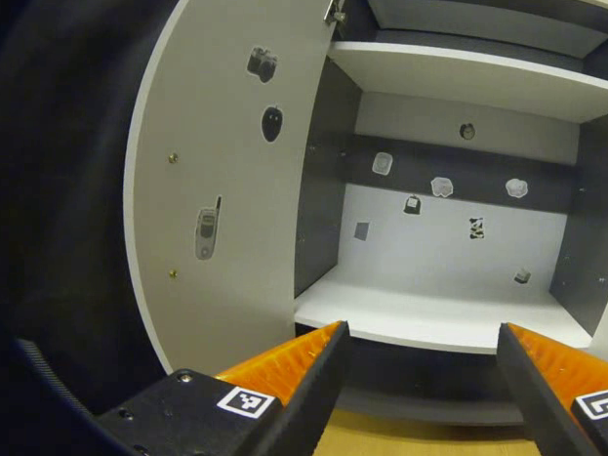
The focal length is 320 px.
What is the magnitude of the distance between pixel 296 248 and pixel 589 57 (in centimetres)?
70.9

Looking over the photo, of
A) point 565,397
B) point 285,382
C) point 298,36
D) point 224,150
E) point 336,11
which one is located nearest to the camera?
point 565,397

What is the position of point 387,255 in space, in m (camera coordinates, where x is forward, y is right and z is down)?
(0.649, 0.176, 0.068)

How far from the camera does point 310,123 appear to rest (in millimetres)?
423

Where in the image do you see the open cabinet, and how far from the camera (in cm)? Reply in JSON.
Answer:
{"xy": [480, 78], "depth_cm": 36.5}

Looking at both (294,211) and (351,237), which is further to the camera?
(351,237)

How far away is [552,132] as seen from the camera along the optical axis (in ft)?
1.46

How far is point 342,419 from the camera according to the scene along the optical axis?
0.52 m

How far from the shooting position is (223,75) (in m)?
0.23

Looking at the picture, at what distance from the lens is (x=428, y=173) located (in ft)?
1.89

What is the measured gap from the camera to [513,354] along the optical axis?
10.1 centimetres

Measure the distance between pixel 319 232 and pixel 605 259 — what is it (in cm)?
48.0

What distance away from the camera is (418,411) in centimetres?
41.2

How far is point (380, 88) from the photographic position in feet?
1.83

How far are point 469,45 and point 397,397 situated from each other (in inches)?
31.87

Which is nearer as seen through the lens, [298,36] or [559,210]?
[298,36]

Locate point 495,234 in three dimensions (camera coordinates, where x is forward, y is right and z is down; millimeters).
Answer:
(538, 376, 24)

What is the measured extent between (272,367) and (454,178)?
1.860 ft
